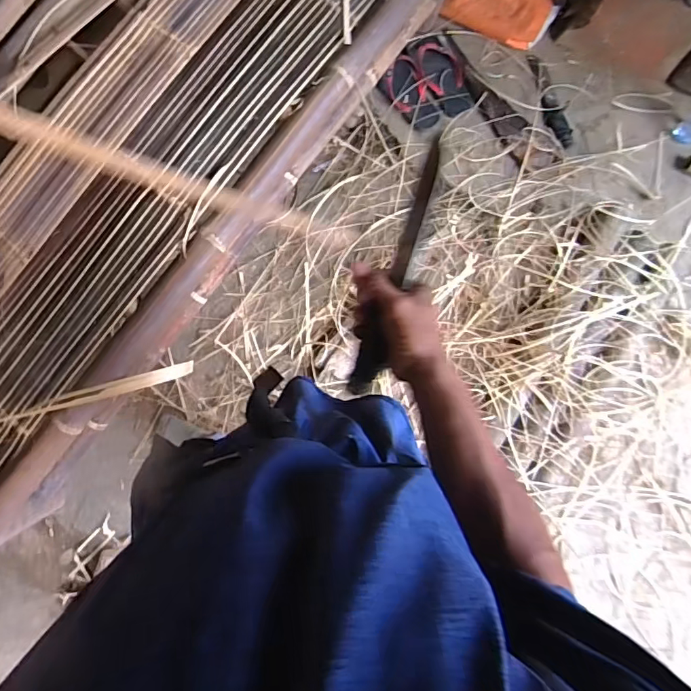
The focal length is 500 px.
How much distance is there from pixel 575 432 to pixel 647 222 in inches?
21.74

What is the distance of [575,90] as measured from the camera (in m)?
1.33

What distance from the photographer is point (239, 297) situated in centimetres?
130.9

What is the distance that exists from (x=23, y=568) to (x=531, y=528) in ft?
4.43

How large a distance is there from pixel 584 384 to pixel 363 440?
88.0 centimetres

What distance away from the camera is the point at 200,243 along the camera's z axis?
39.00 inches

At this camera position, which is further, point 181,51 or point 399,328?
point 181,51

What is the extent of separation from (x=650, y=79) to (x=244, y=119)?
1.07 m

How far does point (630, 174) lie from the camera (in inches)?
51.20

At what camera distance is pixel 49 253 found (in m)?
0.97

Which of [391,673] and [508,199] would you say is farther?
[508,199]

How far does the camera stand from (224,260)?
44.52 inches

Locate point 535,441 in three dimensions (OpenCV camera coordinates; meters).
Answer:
(0.422, 0.204, 1.203)

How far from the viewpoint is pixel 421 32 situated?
1237mm

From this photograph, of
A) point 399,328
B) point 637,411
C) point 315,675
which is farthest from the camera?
point 637,411

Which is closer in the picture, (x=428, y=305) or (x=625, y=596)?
(x=428, y=305)

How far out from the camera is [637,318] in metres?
1.20

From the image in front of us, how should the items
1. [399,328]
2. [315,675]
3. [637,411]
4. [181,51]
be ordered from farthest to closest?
[637,411] → [181,51] → [399,328] → [315,675]

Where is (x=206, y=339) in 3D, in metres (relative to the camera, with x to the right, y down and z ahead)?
(-0.370, -0.024, 1.293)

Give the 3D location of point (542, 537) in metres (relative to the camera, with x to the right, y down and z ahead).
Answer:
(0.157, 0.150, 0.441)

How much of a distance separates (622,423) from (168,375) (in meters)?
1.01

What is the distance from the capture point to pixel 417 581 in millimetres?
270

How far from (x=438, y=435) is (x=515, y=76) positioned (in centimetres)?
120.7
